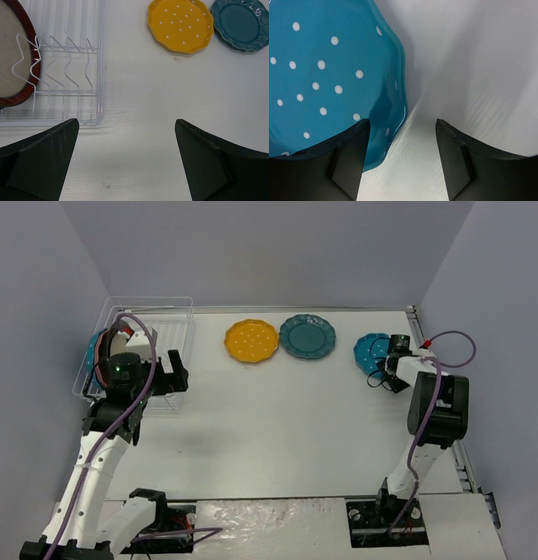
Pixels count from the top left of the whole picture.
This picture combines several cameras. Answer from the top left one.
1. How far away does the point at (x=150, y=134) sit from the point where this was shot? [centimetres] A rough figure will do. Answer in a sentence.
The camera sees the point at (x=150, y=134) at a depth of 39 cm.
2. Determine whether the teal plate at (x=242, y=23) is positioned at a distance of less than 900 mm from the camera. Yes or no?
Yes.
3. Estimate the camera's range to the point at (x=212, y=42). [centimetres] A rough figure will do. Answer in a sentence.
The point at (x=212, y=42) is at a depth of 47 cm.
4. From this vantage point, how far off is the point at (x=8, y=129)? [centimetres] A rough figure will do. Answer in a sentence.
From the viewpoint of this photo, the point at (x=8, y=129) is 34 cm away.
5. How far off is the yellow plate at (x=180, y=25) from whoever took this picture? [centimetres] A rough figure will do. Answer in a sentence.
The yellow plate at (x=180, y=25) lies at roughly 45 cm from the camera.
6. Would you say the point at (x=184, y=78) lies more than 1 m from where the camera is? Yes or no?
No.
